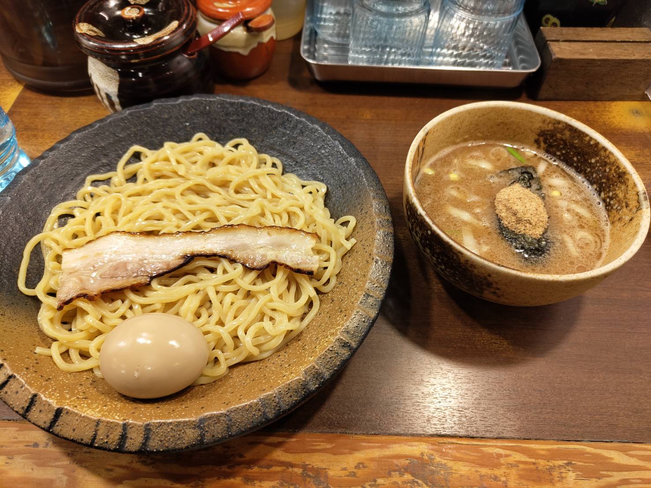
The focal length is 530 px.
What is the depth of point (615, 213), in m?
0.286
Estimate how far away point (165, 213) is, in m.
0.323
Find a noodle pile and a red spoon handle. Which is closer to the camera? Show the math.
Noodle pile: at (203, 282), depth: about 29.7 cm
Red spoon handle: at (215, 34), depth: about 37.4 cm
Depths: 29.7 < 37.4
Answer: noodle pile
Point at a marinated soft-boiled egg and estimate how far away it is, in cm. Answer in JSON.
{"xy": [153, 356], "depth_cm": 24.6}
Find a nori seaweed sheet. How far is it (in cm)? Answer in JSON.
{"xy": [523, 239], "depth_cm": 28.3}
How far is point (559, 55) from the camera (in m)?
0.409
